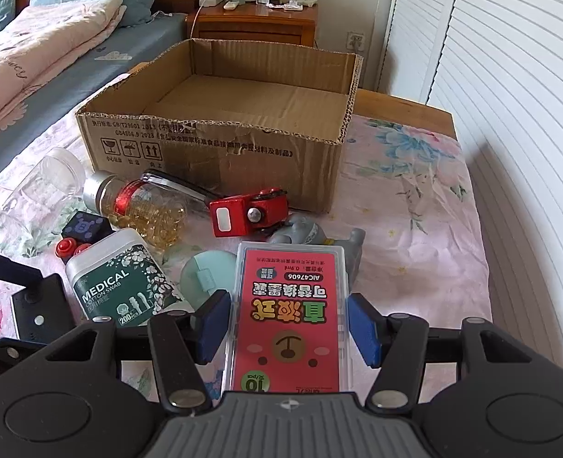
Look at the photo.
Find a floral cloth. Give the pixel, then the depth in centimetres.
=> [415, 199], 31.7 centimetres
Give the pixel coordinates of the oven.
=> This image doesn't seem to have an oven in it.
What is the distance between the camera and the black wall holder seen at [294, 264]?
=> I can't spot any black wall holder.
